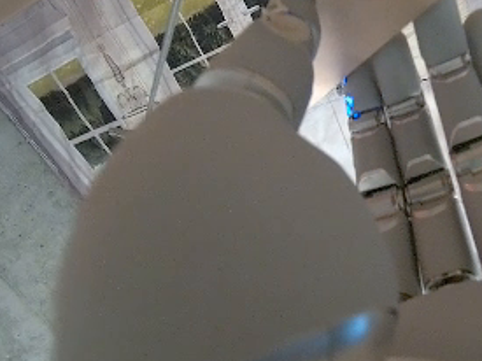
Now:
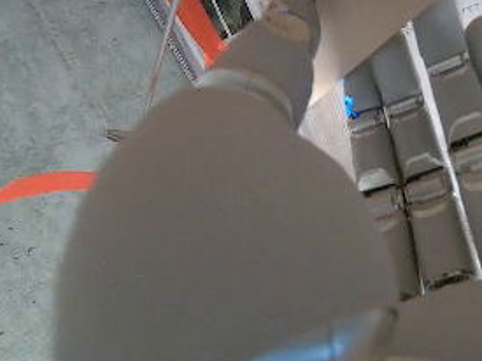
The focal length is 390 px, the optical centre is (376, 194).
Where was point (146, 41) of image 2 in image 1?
out of view
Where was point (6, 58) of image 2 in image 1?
out of view
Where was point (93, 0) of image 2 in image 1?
out of view
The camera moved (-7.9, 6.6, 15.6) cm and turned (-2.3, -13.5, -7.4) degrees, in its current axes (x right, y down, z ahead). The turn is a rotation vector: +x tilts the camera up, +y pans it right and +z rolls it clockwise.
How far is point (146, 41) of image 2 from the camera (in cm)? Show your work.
Same point in image 1: out of view, so can't triangulate
Depth ≈ 89.2 cm
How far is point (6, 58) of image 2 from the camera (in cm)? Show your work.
Same point in image 1: out of view, so can't triangulate
Depth ≈ 69.4 cm
